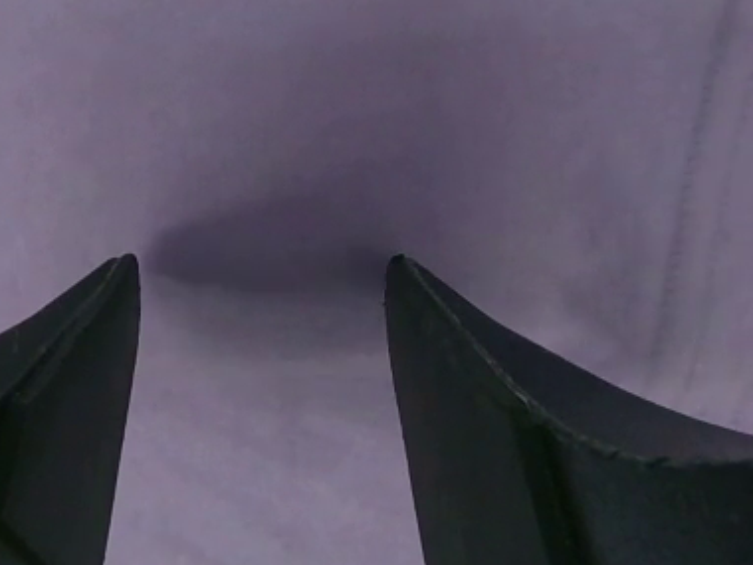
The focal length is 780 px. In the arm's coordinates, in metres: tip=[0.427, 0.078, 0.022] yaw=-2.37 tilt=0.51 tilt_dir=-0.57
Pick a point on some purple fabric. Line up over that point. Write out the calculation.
Purple fabric: at (514, 12)
Where the gripper would land: (268, 248)
Gap right in the image: about 0.043 m
Gap up in the image: about 0.050 m
Image right, in the arm's axes = (cos(yaw), sin(yaw)) = (cos(-2.37), sin(-2.37)) = (-0.717, -0.697)
Image up, in the arm's axes = (-sin(yaw), cos(yaw)) = (0.697, -0.717)
Move = gap right * image right + gap up * image up = 0.043 * (-0.717, -0.697) + 0.050 * (0.697, -0.717) = (0.004, -0.066) m
Target = tip + move = (0.427, 0.078) + (0.004, -0.066) = (0.431, 0.012) m
Length of the move = sqrt(0.004^2 + (-0.066)^2) = 0.066 m
Lined up before the move (within 0.02 m)? 0.066 >= 0.02, so no
